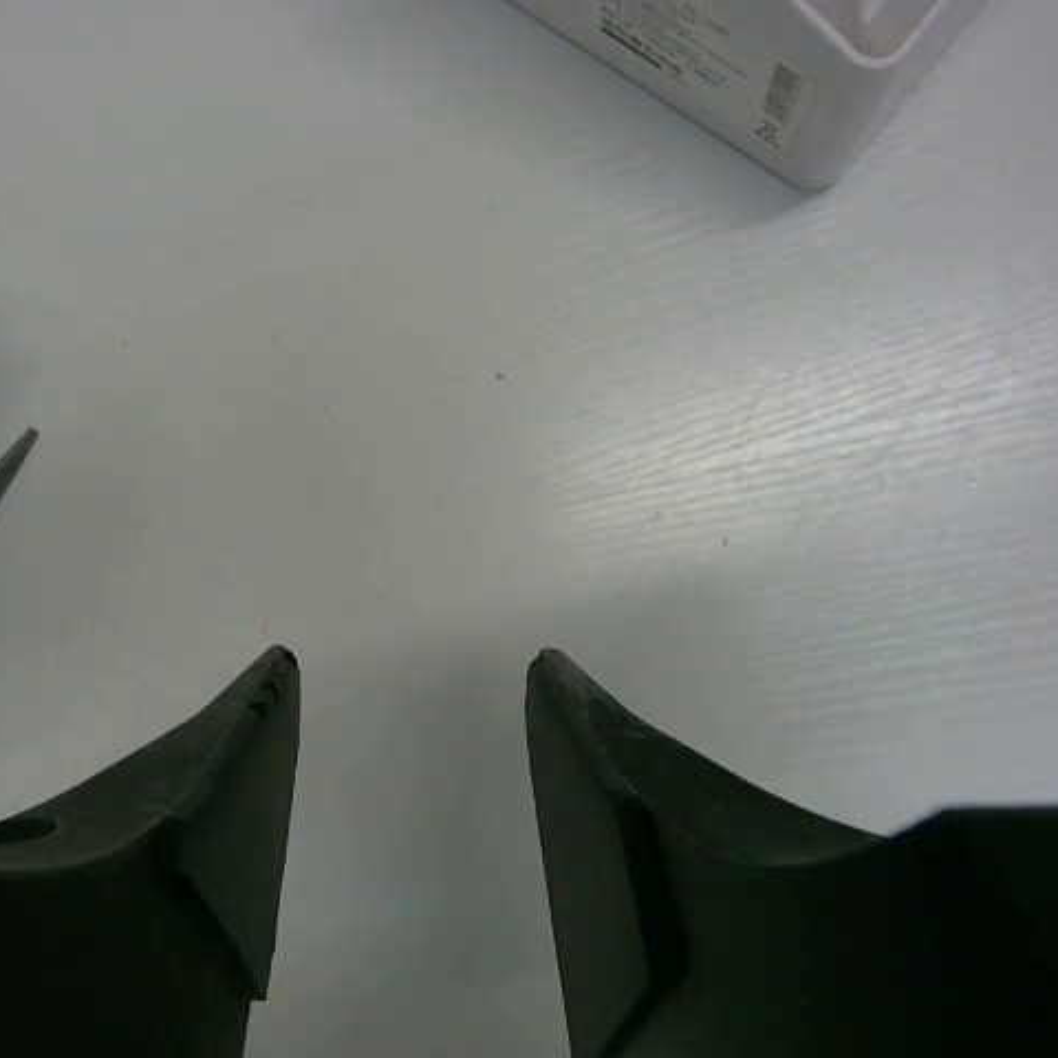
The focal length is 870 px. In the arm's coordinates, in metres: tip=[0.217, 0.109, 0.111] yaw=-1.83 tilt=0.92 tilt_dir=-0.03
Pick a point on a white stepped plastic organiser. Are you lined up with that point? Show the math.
White stepped plastic organiser: at (796, 82)
Spot straight below the gripper: (528, 629)
Gap right in the image: about 0.075 m
Gap up in the image: about 0.133 m
Image right, in the arm's axes = (cos(yaw), sin(yaw)) = (cos(-1.83), sin(-1.83)) = (-0.256, -0.967)
Image up, in the arm's axes = (-sin(yaw), cos(yaw)) = (0.967, -0.256)
Move = gap right * image right + gap up * image up = 0.075 * (-0.256, -0.967) + 0.133 * (0.967, -0.256) = (0.109, -0.107) m
New position = tip + move = (0.217, 0.109) + (0.109, -0.107) = (0.326, 0.002) m
Length of the move = sqrt(0.109^2 + (-0.107)^2) = 0.153 m
Lined up (within 0.02 m)? 0.153 >= 0.02, so no
